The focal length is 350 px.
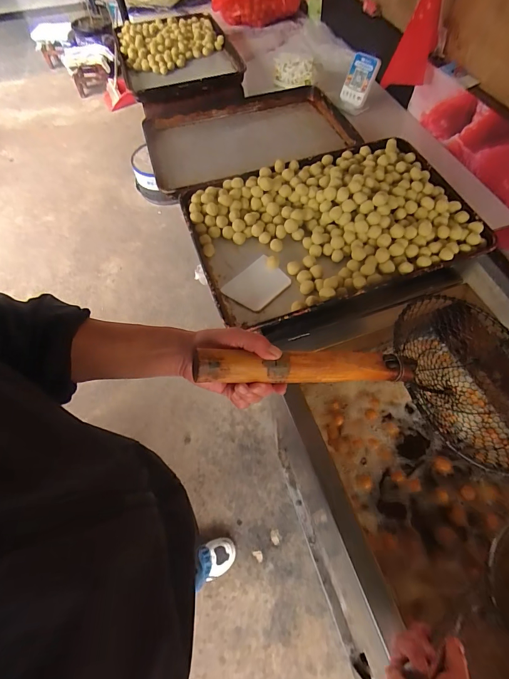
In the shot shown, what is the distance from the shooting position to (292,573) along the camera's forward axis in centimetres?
114.7

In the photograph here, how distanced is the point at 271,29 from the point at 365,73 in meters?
0.77

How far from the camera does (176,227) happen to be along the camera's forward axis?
2050 millimetres

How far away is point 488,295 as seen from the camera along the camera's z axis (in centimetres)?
94.1

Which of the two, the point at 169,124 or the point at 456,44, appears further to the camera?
the point at 169,124

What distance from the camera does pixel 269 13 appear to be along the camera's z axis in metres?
1.50

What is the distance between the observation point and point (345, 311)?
0.72 metres

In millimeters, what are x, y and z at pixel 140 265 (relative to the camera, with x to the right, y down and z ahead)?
(-641, -425, 1977)

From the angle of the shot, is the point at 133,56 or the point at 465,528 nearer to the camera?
the point at 465,528

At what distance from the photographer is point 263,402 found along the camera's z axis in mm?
1451

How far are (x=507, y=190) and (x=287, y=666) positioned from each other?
1464mm

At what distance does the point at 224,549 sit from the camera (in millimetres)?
1200

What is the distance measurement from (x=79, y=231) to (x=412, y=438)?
2099mm

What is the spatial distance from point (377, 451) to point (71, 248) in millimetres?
2119

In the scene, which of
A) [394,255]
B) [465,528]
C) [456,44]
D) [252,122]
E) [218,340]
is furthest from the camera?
[252,122]

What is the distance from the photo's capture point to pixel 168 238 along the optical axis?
203.9cm

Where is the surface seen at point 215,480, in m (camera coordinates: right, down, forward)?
(-0.144, 0.515, 1.336)

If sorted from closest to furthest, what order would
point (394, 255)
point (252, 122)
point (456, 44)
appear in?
point (394, 255) → point (456, 44) → point (252, 122)

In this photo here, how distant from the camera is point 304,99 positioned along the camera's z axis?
117.6cm

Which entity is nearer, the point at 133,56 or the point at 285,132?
the point at 285,132

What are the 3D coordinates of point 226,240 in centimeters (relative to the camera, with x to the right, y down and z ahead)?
(-6.4, -22.7, 78.9)

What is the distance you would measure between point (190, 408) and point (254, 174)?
0.98 metres

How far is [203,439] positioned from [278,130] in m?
1.17
